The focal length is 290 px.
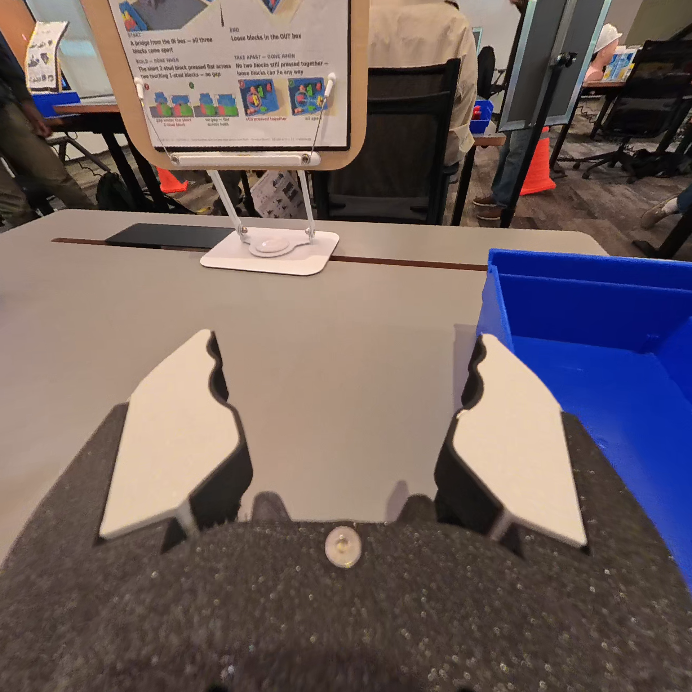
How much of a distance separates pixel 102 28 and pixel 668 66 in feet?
13.367

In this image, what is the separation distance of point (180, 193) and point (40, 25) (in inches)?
58.88

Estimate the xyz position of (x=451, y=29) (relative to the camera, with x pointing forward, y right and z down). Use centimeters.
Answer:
(91.2, 33.1, -99.3)

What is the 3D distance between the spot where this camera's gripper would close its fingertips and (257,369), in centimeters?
21.2

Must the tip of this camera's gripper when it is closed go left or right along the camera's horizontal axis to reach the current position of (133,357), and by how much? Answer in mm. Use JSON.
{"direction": "left", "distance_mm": 254}

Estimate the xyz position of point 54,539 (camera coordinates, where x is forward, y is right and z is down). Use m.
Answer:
(0.053, -0.053, 0.035)

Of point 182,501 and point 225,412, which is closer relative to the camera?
point 182,501

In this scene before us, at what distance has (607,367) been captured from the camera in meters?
0.308

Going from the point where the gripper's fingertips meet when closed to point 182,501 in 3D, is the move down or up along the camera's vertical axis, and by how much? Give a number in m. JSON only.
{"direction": "down", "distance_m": 0.041}

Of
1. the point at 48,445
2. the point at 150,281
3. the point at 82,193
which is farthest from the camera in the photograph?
the point at 82,193

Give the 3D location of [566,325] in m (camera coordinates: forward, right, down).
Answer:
(0.325, 0.246, -0.023)

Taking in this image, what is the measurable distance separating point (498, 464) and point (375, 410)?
21.8 cm

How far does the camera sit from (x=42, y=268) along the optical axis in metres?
0.520

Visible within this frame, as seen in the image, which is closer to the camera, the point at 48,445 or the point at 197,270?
the point at 48,445

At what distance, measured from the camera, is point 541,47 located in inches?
30.80

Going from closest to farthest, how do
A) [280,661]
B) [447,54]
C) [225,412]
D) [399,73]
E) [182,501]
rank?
[280,661]
[182,501]
[225,412]
[399,73]
[447,54]

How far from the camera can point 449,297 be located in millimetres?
415

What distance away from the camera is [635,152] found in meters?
3.186

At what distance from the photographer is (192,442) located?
7.1 centimetres

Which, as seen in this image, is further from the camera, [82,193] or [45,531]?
[82,193]

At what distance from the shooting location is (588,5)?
2.443 ft

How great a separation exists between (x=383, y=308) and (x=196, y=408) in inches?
13.46

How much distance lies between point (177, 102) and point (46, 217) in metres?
0.603

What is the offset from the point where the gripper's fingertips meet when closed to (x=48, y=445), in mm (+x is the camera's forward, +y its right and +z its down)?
(124, -275, 101)

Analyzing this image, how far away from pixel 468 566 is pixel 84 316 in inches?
21.21

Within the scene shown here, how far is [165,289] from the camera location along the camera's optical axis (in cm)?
45.5

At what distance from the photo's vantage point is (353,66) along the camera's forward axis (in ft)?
1.119
